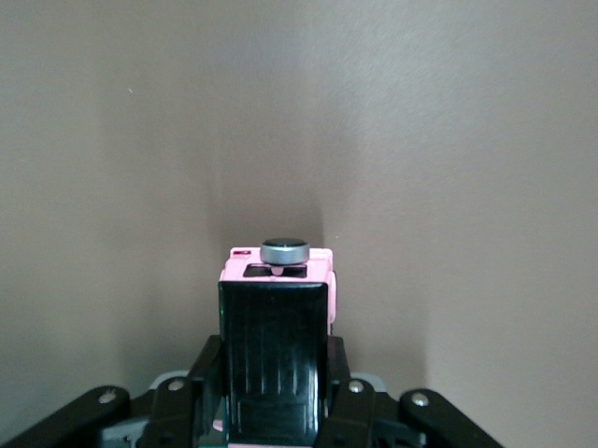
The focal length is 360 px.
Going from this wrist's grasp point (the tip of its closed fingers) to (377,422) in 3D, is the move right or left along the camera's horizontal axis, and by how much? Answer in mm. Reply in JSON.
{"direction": "right", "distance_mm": 33}

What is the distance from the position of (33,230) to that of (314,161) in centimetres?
17.2

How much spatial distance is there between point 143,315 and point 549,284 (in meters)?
0.241

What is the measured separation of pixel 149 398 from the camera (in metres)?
0.117

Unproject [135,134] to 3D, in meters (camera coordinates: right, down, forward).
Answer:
(-0.094, -0.052, 0.204)

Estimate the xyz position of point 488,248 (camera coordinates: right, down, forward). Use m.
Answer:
(0.107, 0.013, 0.207)

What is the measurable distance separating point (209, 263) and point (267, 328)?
0.266 feet

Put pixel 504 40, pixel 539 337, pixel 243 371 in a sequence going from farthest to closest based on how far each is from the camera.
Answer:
pixel 539 337, pixel 504 40, pixel 243 371

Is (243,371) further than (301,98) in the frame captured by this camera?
No

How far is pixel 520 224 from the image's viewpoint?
0.204 metres

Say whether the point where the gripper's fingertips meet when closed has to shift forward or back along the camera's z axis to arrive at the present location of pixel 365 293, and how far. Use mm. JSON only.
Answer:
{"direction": "forward", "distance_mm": 48}

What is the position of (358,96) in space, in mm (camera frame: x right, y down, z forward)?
(31, -71, 198)

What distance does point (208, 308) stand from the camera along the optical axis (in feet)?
0.709

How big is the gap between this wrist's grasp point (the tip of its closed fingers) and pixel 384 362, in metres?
0.084

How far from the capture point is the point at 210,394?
13.0cm

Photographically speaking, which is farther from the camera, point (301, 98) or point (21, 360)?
point (21, 360)

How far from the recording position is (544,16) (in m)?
0.190

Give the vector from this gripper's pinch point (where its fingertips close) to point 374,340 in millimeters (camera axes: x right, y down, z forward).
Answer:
(54, 9, 52)

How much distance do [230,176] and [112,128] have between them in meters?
0.072

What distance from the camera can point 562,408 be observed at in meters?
0.217

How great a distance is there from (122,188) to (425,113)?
0.177 meters

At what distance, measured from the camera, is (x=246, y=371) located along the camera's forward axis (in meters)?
0.146

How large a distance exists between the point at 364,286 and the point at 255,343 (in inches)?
3.43

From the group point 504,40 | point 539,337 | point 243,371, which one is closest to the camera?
point 243,371

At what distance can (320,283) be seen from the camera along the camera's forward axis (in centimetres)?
14.2

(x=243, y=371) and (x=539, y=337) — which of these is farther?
(x=539, y=337)

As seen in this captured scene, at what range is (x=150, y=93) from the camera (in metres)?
0.201
